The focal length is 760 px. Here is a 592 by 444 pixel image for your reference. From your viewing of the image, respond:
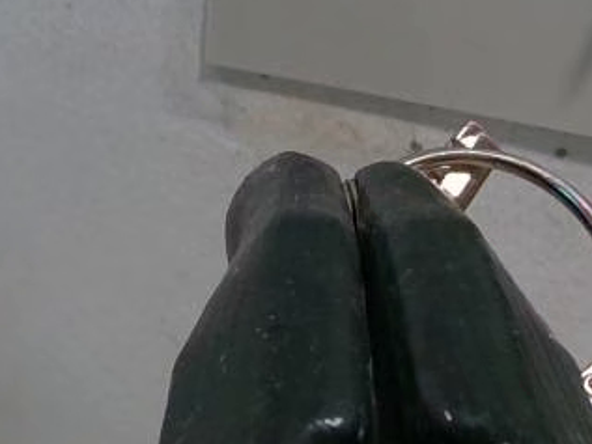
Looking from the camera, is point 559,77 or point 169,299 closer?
point 559,77

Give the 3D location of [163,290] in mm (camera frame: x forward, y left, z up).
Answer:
(372, 66, -33)

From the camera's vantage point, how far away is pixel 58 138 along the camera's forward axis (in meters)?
0.36

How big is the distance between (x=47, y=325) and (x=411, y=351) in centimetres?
38.1

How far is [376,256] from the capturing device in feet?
0.25

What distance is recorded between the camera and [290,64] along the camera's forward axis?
296 millimetres

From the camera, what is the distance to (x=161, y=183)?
0.34 metres

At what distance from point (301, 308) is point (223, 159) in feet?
0.88

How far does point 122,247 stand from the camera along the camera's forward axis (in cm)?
37.1

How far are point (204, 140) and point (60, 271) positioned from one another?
12.1cm

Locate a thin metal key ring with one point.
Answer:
(559, 235)

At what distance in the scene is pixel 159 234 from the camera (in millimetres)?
358

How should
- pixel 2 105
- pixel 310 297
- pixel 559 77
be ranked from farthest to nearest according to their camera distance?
1. pixel 2 105
2. pixel 559 77
3. pixel 310 297

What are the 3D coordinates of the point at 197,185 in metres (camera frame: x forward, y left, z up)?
(0.339, 0.045, 0.017)

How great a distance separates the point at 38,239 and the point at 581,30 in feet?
0.91

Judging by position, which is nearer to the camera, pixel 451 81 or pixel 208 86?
pixel 451 81

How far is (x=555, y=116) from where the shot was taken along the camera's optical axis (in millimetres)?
267

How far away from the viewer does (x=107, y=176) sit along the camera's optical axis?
1.165 ft
